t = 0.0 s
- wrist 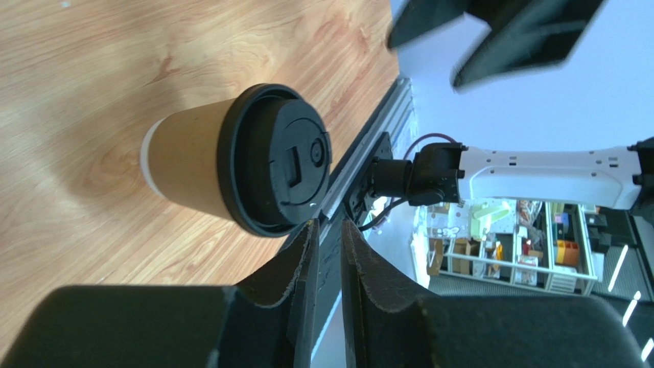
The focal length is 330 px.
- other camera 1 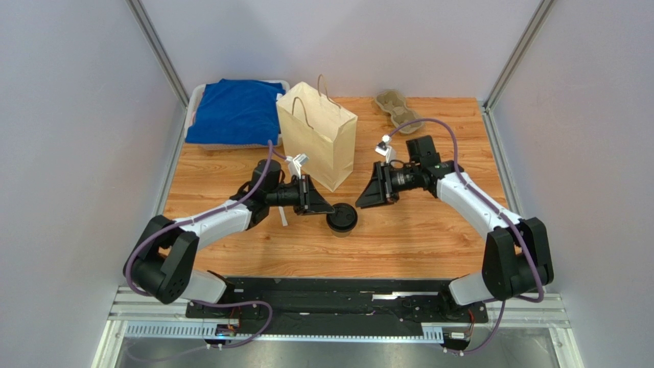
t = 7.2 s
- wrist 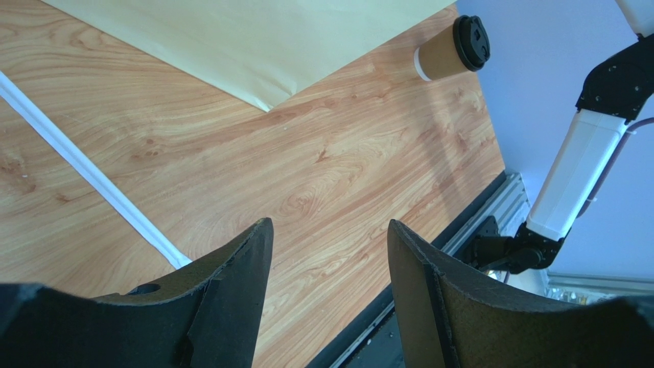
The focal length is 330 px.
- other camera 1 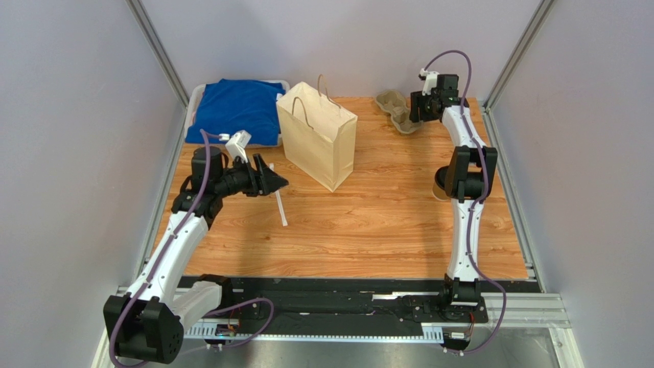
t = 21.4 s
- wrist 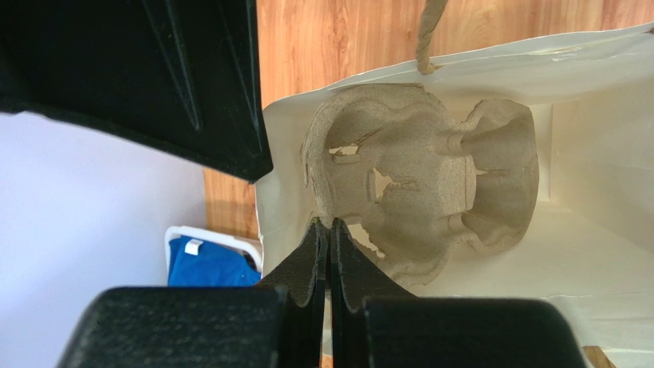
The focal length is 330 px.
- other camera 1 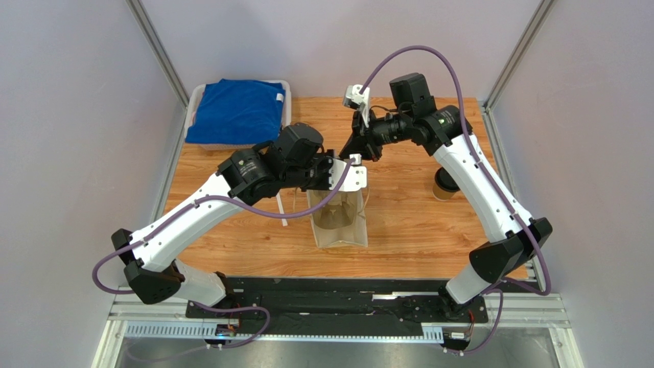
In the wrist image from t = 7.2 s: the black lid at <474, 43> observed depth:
19.8 in
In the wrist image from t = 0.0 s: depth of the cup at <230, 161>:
6.3 in
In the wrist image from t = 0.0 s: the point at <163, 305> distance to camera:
1.3 in
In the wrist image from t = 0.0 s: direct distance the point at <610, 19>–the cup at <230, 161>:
26.8 in
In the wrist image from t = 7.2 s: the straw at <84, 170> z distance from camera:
10.2 in
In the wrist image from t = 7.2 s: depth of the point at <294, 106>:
15.8 in
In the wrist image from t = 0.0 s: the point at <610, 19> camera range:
21.1 in
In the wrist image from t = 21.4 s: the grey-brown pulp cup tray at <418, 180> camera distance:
6.5 in
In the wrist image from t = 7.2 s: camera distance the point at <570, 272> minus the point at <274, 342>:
18.7 in
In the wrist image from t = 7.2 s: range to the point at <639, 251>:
27.9 in
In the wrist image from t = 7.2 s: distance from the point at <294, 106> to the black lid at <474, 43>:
12.1 in
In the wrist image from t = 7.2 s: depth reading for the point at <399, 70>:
21.5 in
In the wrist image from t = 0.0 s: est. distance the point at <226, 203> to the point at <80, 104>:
3.9 in
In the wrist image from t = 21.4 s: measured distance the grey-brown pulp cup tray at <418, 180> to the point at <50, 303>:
23.9 in
